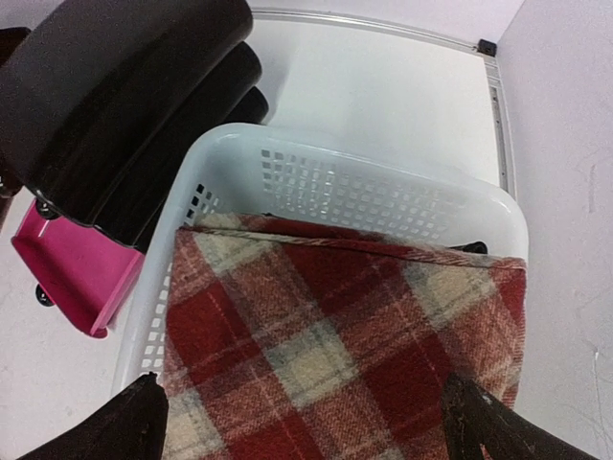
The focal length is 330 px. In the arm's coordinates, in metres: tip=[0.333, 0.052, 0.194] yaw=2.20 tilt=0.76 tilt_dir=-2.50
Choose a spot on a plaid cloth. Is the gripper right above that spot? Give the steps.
Plaid cloth: at (318, 337)
Going straight down, the gripper lands at: (303, 366)
Gap right in the image: about 0.009 m
Gap up in the image: about 0.017 m
Image right, in the arm's axes = (cos(yaw), sin(yaw)) = (cos(2.20), sin(2.20)) = (-0.589, 0.808)
Image up, in the arm's axes = (-sin(yaw), cos(yaw)) = (-0.808, -0.589)
Move = gap right * image right + gap up * image up = 0.009 * (-0.589, 0.808) + 0.017 * (-0.808, -0.589) = (-0.019, -0.003) m
Target = tip + move = (0.333, 0.052) + (-0.019, -0.003) = (0.314, 0.049) m
Distance to move = sqrt((-0.019)^2 + (-0.003)^2) = 0.019 m
Lined up (within 0.02 m)? 0.019 < 0.02, so yes
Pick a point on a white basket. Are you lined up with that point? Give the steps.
White basket: at (241, 168)
Going straight down, the gripper lands at: (303, 366)
Gap right in the image: about -0.047 m
Gap up in the image: about 0.146 m
Image right, in the arm's axes = (cos(yaw), sin(yaw)) = (cos(2.20), sin(2.20)) = (-0.589, 0.808)
Image up, in the arm's axes = (-sin(yaw), cos(yaw)) = (-0.808, -0.589)
Move = gap right * image right + gap up * image up = -0.047 * (-0.589, 0.808) + 0.146 * (-0.808, -0.589) = (-0.090, -0.124) m
Target = tip + move = (0.333, 0.052) + (-0.090, -0.124) = (0.243, -0.072) m
Distance to move = sqrt((-0.090)^2 + (-0.124)^2) = 0.153 m
Lined up (within 0.02 m)? 0.153 >= 0.02, so no
